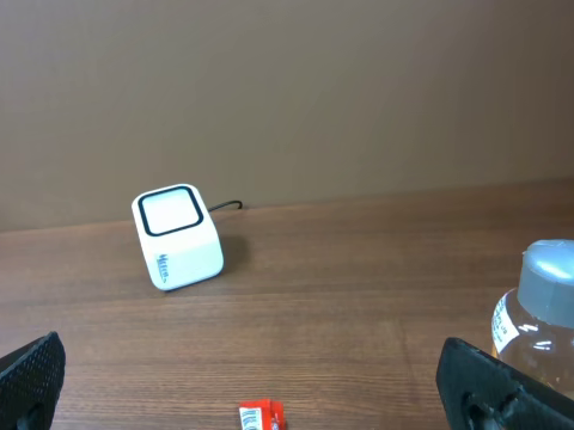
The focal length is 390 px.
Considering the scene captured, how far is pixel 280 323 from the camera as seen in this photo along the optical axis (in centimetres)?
38.2

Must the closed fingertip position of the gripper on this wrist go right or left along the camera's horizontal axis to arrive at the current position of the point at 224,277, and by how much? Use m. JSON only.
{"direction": "left", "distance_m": 0.067}

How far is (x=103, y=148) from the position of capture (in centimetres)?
60.1

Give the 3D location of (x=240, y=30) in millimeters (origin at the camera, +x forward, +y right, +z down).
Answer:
(523, -64, -252)

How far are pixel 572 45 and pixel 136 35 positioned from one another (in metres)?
0.579

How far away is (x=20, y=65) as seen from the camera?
0.543 metres

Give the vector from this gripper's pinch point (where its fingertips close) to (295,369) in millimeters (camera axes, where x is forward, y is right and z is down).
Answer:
(234, 16, 96)

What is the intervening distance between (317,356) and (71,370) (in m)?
0.231

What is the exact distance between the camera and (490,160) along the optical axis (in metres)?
0.605

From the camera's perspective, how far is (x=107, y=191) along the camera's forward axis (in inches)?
24.97

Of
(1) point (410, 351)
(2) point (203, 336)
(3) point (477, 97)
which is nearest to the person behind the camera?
(1) point (410, 351)

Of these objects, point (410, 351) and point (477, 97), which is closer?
point (410, 351)

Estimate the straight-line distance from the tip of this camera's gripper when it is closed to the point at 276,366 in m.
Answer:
0.258

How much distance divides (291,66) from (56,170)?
422mm

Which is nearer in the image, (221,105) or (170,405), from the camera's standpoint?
(170,405)

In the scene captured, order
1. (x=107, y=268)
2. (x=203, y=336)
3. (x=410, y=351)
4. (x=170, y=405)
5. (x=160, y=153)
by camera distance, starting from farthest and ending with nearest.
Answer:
(x=160, y=153)
(x=107, y=268)
(x=203, y=336)
(x=410, y=351)
(x=170, y=405)

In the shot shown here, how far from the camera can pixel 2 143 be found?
0.598 metres

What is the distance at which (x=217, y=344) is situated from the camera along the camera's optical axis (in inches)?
14.25

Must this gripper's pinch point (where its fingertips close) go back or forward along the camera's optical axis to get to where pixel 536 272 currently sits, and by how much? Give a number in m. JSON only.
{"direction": "forward", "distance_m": 0.108}

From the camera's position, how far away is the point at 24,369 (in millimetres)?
74

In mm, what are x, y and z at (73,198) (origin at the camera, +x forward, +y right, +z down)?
(641, -372, -28)

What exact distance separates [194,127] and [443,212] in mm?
380

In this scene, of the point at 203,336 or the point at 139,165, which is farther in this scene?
the point at 139,165

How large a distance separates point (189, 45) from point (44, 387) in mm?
536

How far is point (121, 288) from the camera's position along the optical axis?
18.24 inches

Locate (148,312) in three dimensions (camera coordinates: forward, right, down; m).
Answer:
(0.416, -0.153, 0.108)

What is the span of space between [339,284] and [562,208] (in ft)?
1.070
